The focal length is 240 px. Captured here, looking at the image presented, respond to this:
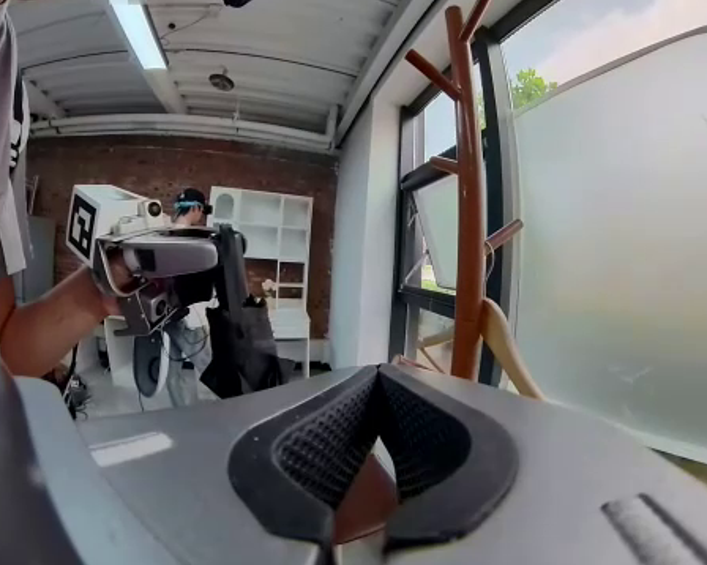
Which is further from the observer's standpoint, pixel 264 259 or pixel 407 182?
pixel 264 259

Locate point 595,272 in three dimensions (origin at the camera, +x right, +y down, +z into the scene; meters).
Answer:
(0.810, 0.001, 0.577)

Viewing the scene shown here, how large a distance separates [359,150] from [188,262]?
2.079 metres

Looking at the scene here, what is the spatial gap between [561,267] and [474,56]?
4.310 feet

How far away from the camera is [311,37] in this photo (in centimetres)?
123.5

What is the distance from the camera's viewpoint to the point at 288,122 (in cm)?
248.5

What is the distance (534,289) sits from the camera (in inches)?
32.85

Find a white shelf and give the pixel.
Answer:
[264, 251]

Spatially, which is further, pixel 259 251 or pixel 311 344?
pixel 311 344

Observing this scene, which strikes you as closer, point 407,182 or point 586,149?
point 586,149

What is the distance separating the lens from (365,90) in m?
1.612

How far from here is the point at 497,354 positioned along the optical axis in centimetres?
24.5

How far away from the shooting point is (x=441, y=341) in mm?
393

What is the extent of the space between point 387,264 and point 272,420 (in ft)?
5.757

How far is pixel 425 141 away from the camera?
66.62 inches

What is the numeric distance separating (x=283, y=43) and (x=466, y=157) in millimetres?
2109

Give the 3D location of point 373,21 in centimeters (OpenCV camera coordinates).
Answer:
(8.2, -177.4, 105.3)

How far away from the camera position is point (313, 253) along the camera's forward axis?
274.5 centimetres
